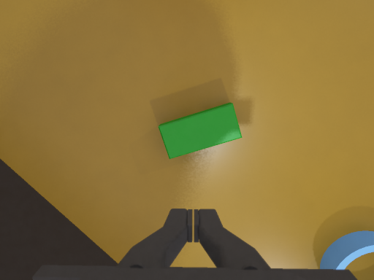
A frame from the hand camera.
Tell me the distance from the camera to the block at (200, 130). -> 9.1 inches
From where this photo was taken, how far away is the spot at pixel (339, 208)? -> 10.5 inches
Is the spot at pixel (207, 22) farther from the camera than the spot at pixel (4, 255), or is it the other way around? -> the spot at pixel (4, 255)
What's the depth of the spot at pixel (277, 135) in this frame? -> 9.8 inches
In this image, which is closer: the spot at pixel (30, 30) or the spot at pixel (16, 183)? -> the spot at pixel (30, 30)
